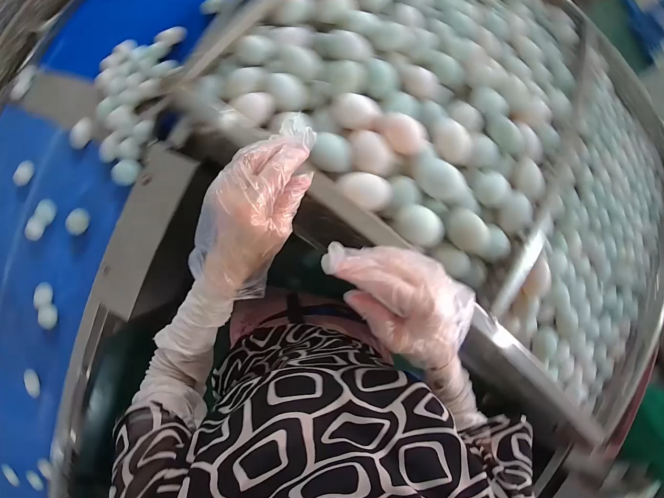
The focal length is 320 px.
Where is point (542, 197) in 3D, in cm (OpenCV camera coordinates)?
(30.7, -6.9, 38.7)

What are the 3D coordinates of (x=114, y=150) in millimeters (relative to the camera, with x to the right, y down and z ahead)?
(-441, -204, 526)

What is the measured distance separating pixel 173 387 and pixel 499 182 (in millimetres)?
478

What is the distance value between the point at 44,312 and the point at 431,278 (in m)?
0.765

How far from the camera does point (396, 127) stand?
1.209 feet

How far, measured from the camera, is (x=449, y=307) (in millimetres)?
263

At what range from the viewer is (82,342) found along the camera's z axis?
1.652 feet

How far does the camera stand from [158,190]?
539 millimetres

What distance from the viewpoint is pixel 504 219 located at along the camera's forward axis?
0.390 m

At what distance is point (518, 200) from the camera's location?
381 mm

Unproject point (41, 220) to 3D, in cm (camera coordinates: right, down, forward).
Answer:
(-67.6, -6.2, 52.4)

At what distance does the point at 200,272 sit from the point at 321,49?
330 mm

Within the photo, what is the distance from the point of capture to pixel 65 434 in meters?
0.480

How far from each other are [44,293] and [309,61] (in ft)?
2.369

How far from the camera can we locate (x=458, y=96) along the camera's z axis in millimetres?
402

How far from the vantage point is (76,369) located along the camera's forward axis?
50.3cm

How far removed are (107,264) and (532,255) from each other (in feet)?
2.378

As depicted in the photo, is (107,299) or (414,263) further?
(107,299)

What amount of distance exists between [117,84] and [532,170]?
84.0 centimetres
